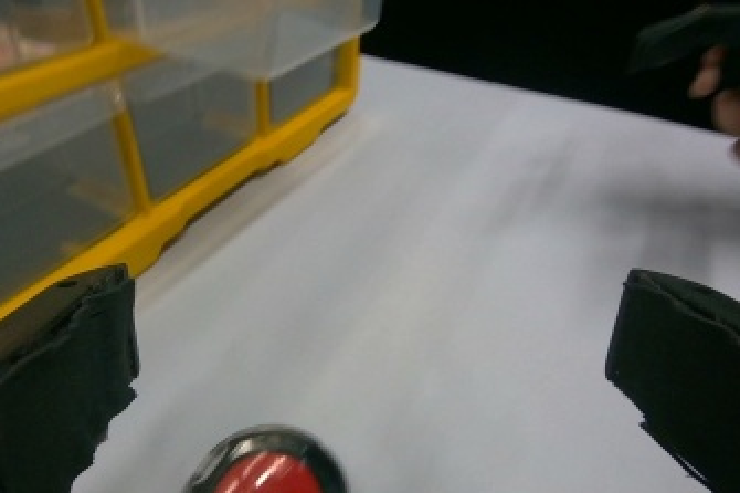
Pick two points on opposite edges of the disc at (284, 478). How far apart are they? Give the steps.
Actual span: about 5.9 cm
Opposite edges: (191, 478), (343, 478)
Span in pixels = 343 - 191 = 152 px
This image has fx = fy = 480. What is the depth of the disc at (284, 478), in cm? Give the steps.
Depth = focal length * actual span / span in pixels = 480 * 5.9 / 152 = 18.6 cm
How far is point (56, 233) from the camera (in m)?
0.24
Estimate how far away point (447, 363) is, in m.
0.24
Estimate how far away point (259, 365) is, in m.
0.24
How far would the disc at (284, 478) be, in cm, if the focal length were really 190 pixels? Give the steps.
Depth = focal length * actual span / span in pixels = 190 * 5.9 / 152 = 7.4 cm
